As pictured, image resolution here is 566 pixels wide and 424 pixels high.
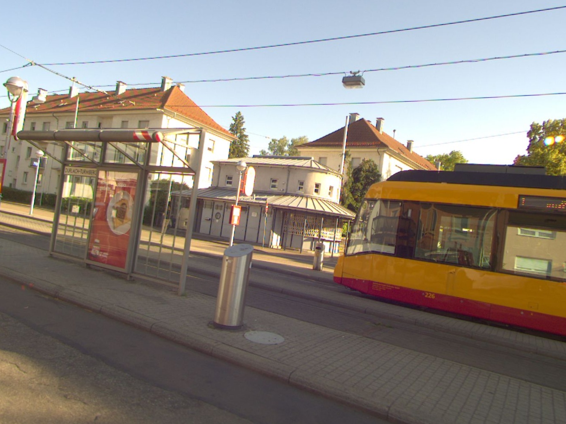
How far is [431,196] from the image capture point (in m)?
9.62

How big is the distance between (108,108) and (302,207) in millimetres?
27458

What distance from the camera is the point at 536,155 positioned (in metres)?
37.3

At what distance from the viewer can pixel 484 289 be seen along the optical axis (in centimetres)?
881

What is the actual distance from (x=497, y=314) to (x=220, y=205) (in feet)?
73.5

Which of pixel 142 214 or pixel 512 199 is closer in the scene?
pixel 142 214

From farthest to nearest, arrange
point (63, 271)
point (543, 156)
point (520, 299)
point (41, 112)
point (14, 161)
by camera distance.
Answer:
point (14, 161) → point (41, 112) → point (543, 156) → point (520, 299) → point (63, 271)

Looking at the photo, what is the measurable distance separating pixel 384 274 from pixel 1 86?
377 inches

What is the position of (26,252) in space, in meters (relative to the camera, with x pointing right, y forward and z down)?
(-5.73, 9.37, 0.88)

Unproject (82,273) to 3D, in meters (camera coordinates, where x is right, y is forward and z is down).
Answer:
(-3.79, 7.93, 1.11)

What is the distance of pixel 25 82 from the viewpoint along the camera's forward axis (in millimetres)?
10159

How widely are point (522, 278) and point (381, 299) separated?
371 centimetres

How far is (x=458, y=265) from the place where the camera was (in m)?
9.06

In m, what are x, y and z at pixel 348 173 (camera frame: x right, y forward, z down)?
(5.80, 37.38, -3.25)

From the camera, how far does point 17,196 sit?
140ft

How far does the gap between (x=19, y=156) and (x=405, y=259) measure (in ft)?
185

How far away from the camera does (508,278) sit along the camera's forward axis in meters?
8.60

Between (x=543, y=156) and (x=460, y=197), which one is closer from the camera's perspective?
(x=460, y=197)

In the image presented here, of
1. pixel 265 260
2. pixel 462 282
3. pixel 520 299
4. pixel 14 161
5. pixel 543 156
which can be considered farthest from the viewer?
pixel 14 161

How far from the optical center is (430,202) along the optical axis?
9.58m

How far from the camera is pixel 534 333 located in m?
8.61

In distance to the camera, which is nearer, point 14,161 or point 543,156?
point 543,156

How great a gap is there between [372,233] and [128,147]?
5.94m
